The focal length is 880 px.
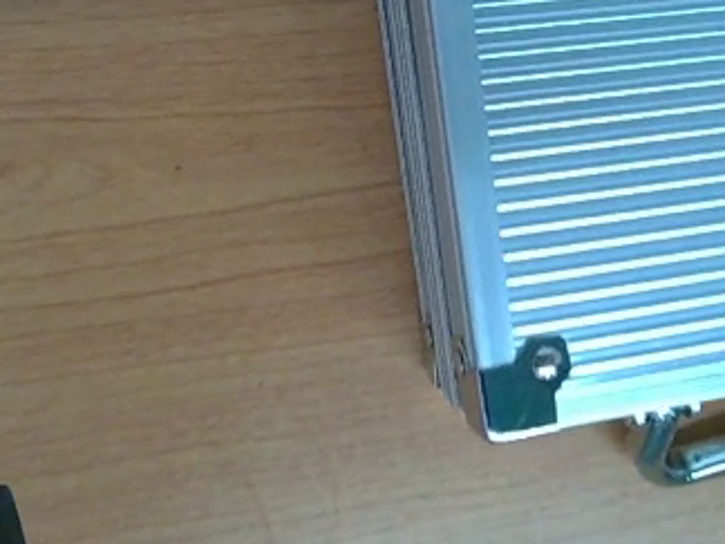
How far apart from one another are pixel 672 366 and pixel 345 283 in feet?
0.290

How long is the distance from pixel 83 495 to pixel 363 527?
0.072m

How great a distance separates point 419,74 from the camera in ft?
0.601

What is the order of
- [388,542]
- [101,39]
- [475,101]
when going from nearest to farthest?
[475,101] < [101,39] < [388,542]

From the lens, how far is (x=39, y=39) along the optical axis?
0.713 ft

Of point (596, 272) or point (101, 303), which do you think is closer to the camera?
point (596, 272)

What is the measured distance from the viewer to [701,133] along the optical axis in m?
0.175

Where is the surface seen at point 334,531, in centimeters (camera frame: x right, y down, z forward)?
(-0.7, 6.9, 23.8)

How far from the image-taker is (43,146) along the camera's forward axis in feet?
0.721

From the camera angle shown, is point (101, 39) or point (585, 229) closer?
point (585, 229)

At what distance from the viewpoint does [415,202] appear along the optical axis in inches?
8.49

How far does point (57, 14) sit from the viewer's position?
21.7 centimetres

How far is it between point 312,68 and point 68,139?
0.063 metres

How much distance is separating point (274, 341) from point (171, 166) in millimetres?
52

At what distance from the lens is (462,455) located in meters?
0.240

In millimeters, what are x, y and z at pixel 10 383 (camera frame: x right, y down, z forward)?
(-87, 28, 224)

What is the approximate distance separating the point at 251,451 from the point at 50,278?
67 mm

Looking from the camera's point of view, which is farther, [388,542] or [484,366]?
[388,542]

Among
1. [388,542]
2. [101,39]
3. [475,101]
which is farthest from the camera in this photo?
[388,542]

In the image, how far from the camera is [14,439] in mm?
226

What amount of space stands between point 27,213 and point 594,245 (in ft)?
0.452

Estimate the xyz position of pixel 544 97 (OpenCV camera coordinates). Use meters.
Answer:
(0.036, -0.034, 0.170)

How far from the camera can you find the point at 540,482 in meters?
0.243
